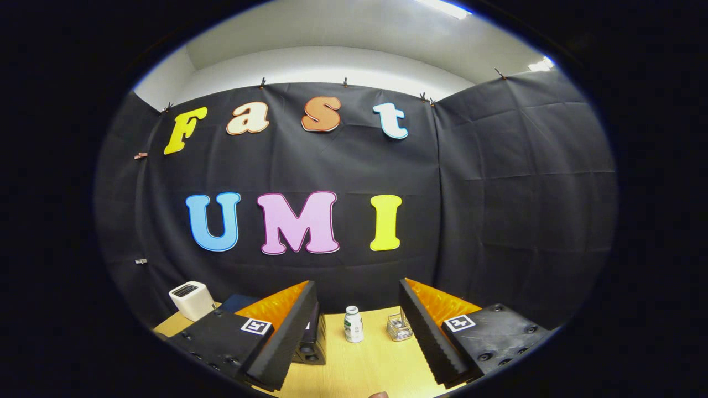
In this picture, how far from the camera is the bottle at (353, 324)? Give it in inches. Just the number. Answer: 17.6
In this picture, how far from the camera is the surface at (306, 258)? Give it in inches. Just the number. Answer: 30.5
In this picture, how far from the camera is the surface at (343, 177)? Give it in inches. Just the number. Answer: 33.5
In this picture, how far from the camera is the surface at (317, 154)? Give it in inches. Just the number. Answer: 32.5
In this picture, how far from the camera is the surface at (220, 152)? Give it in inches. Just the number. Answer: 26.8
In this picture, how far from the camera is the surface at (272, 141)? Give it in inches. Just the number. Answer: 29.9
